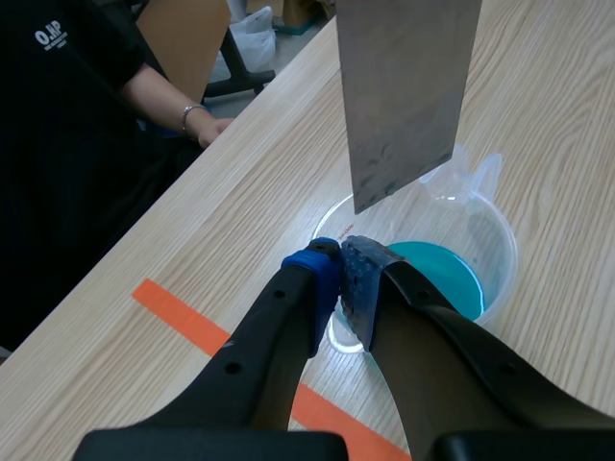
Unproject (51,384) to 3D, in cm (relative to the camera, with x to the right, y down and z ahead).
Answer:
(-20.0, 11.4, 29.0)

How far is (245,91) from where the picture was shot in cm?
171.0

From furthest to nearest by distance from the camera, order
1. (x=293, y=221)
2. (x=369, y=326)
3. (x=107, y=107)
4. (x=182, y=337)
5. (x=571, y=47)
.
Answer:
(x=107, y=107) → (x=571, y=47) → (x=293, y=221) → (x=182, y=337) → (x=369, y=326)

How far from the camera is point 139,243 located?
35.5 centimetres

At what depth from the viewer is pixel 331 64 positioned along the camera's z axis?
0.44 m

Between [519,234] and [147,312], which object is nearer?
[519,234]

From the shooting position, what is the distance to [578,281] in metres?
0.23

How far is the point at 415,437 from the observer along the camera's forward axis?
0.293ft

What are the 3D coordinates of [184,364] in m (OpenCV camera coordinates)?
(-0.090, 0.091, 0.270)

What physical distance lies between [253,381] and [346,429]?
0.18 m

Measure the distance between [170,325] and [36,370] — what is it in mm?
120

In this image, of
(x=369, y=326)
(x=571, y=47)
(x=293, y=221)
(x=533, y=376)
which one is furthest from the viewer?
(x=571, y=47)

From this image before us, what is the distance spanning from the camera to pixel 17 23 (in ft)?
1.45

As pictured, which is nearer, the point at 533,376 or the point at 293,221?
the point at 533,376

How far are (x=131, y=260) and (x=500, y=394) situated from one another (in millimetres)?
344

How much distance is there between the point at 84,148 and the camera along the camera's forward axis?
1.611 feet

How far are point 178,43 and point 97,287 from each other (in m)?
0.91

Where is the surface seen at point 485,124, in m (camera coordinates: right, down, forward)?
(0.153, -0.099, 0.327)

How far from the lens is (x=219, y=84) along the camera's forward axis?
160.4 cm

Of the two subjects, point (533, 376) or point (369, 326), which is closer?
point (533, 376)

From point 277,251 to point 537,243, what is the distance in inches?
7.40

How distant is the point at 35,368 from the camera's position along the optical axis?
30.3 cm

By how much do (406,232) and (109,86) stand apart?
1.759ft
